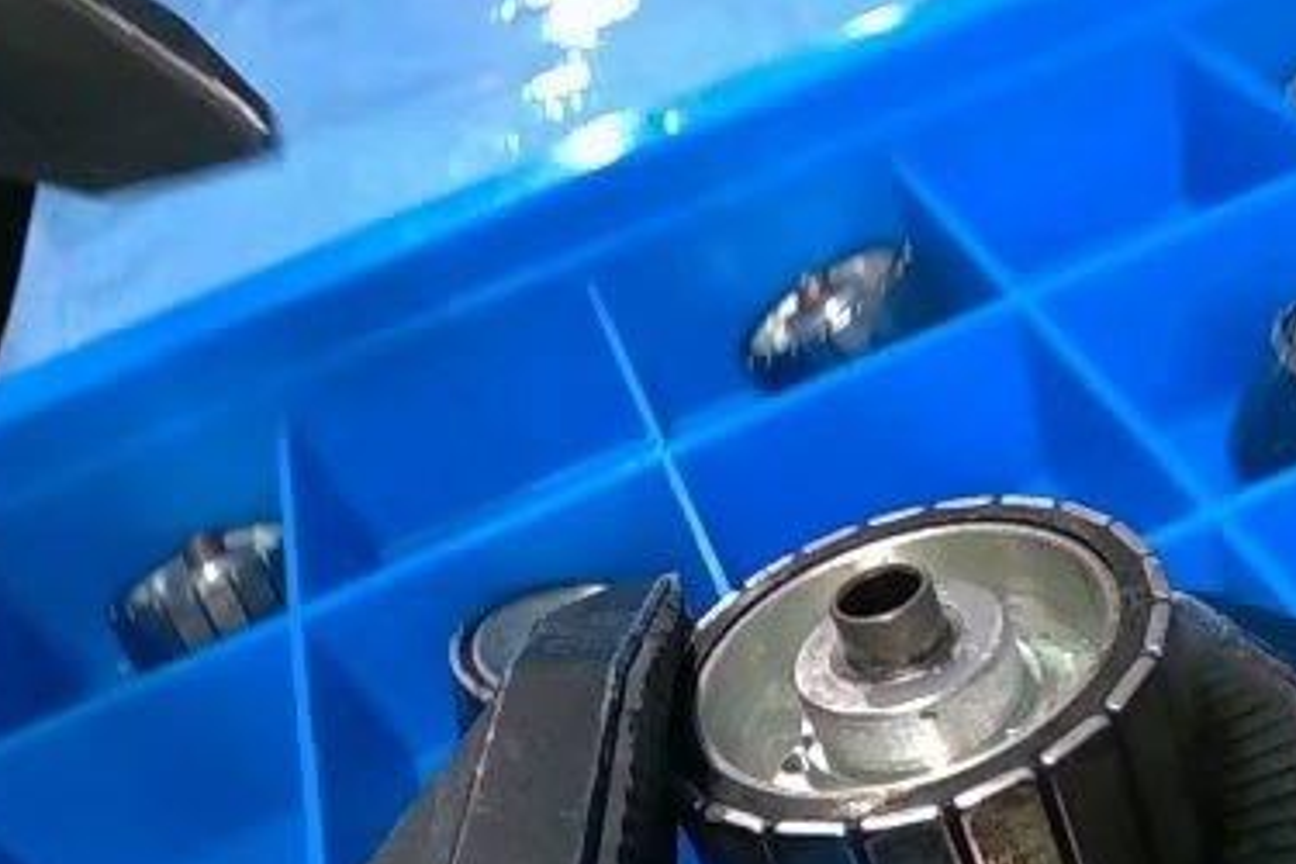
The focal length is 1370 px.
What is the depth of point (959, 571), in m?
0.097
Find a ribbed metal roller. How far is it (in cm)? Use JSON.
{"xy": [938, 786], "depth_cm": 7.6}
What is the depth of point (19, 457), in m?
0.204
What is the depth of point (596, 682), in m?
0.080
